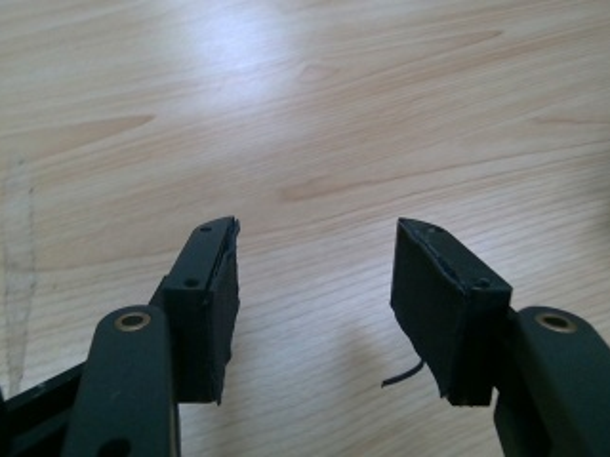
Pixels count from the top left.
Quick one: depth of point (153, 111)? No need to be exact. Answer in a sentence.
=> It's about 165 mm away.
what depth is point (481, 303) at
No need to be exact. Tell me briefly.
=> 71 mm or so.
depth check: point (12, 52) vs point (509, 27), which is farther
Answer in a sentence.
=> I'd go with point (509, 27).
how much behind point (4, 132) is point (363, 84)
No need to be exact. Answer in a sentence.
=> It's 32 mm farther away.
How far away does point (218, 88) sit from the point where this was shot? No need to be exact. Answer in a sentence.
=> Point (218, 88) sits about 175 mm away.
